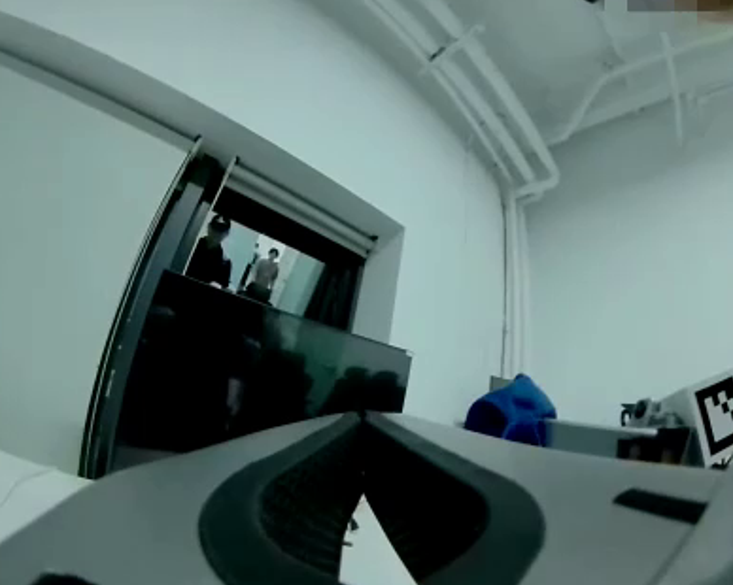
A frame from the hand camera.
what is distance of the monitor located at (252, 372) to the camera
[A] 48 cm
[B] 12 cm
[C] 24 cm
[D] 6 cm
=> A
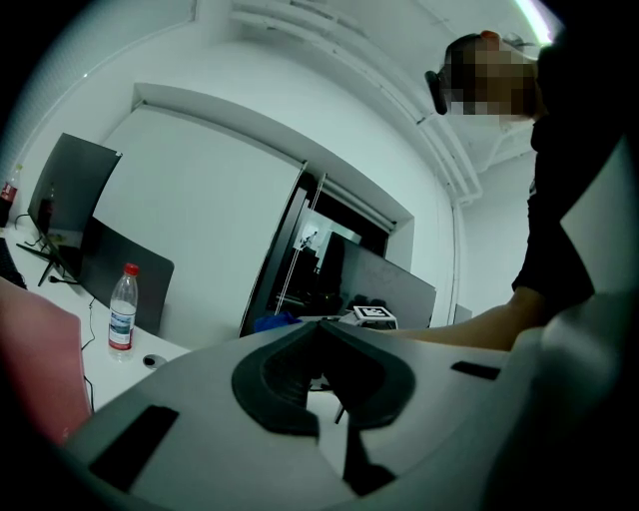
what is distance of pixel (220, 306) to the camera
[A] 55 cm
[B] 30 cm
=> A
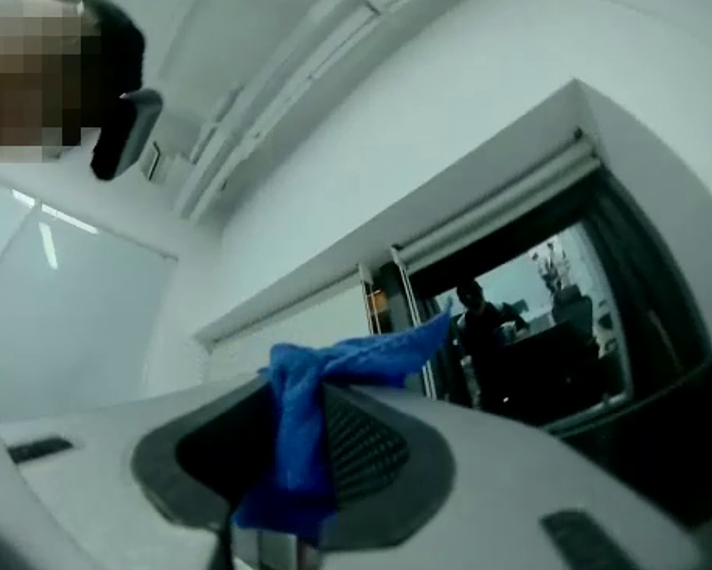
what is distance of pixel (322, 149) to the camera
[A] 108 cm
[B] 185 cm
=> A
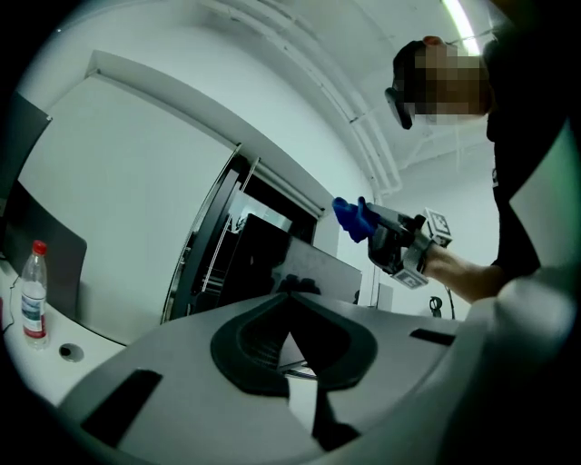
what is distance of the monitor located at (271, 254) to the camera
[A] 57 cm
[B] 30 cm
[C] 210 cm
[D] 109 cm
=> B
